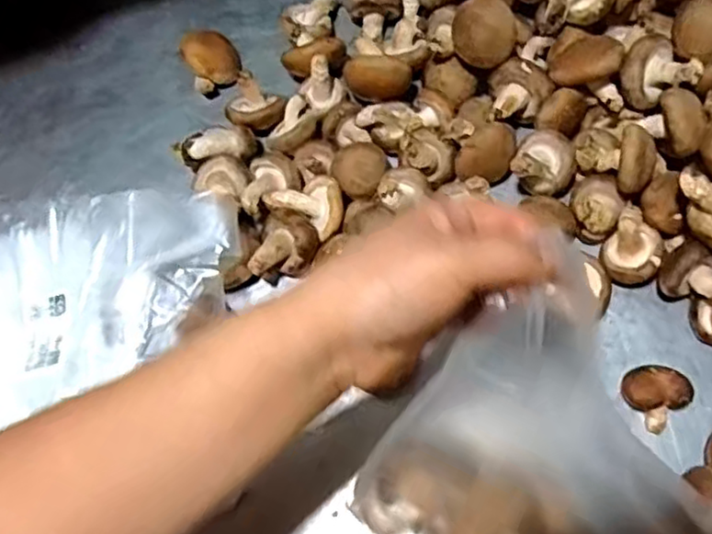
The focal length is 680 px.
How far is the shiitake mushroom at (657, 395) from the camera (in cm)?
45.4
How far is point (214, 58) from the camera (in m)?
0.534
